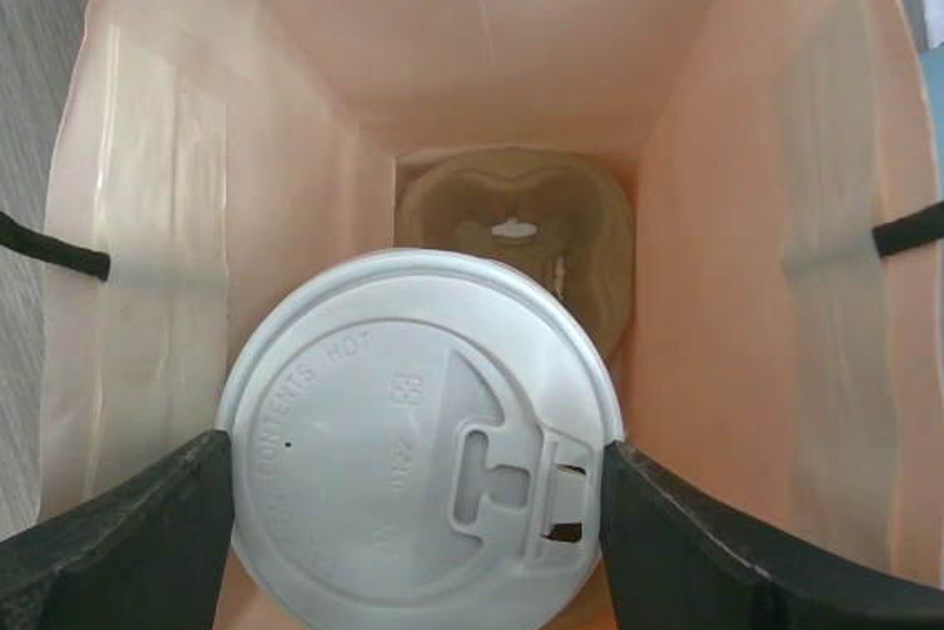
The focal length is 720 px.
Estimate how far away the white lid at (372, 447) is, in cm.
14.2
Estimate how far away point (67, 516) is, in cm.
9.7
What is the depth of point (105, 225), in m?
0.124
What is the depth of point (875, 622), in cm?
5.6
